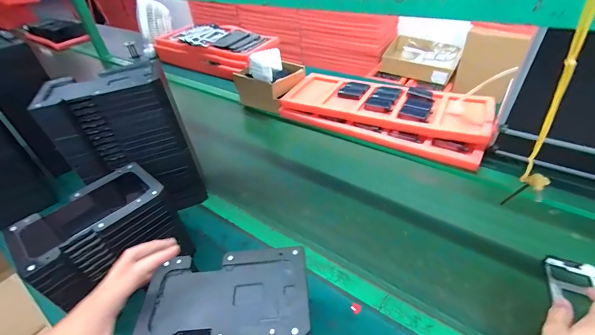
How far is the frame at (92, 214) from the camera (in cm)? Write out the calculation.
Endpoints: (12, 255), (148, 174)
True span ≈ 22.4 cm
Apparent span = √((148 - 12)² + (255 - 174)²) = 158 px
Focal length ≈ 290 px
Distance = focal length × true span / apparent span = 290 × 22.4 / 158 = 41.1 cm
